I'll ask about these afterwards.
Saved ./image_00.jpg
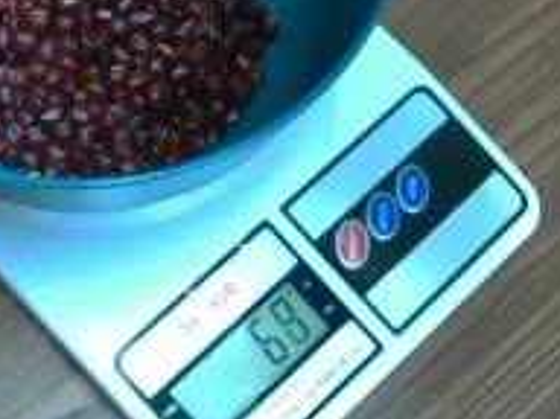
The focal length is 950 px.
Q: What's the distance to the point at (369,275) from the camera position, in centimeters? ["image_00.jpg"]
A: 30.8 cm
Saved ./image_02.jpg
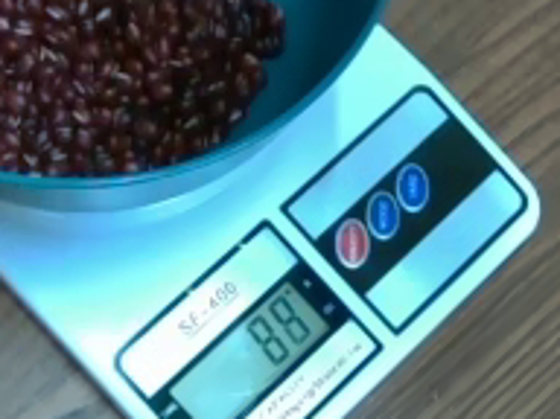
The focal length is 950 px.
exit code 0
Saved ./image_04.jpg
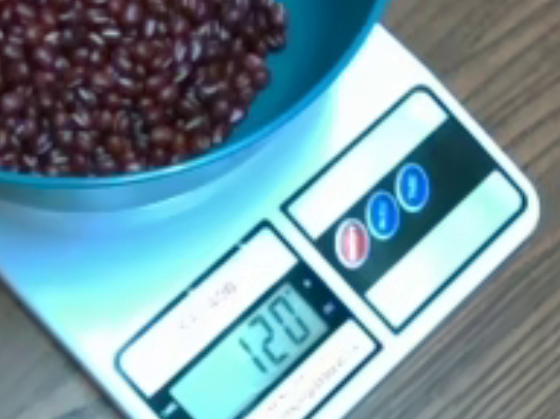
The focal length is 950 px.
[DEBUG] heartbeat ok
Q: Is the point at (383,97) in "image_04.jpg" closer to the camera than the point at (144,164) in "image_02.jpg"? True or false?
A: false
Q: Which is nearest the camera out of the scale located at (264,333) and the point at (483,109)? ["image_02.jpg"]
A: the scale located at (264,333)
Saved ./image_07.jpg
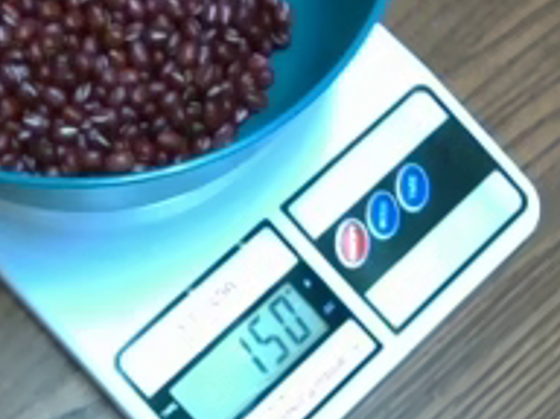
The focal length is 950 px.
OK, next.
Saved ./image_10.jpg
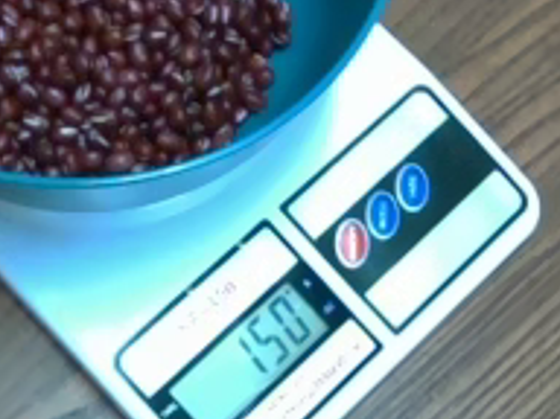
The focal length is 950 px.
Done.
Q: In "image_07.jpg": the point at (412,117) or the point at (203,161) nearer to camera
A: the point at (203,161)
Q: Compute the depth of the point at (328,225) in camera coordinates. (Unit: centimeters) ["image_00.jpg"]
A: 30.9 cm
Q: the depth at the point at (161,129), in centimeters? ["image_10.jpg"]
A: 27.9 cm
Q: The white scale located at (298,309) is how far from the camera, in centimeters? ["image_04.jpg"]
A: 29.9 cm
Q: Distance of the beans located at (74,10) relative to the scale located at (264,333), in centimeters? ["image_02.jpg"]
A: 11.3 cm
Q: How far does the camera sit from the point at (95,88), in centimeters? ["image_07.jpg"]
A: 27.6 cm
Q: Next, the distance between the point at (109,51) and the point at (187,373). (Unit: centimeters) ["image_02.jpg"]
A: 10.0 cm
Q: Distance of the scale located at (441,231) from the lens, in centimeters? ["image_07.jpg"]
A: 31.7 cm
